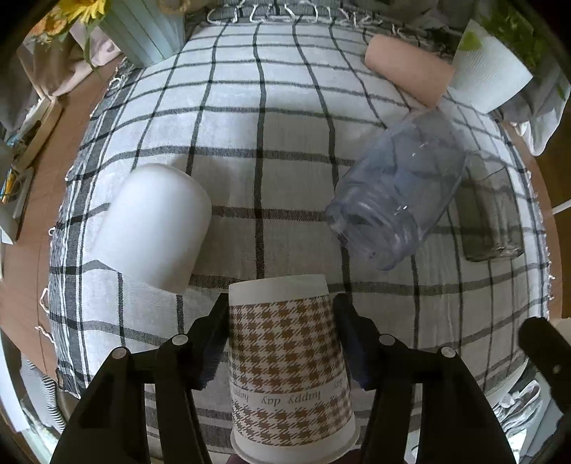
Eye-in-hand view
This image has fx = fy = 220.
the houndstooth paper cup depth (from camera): 3.1 inches
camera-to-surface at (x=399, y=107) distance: 7.5 inches
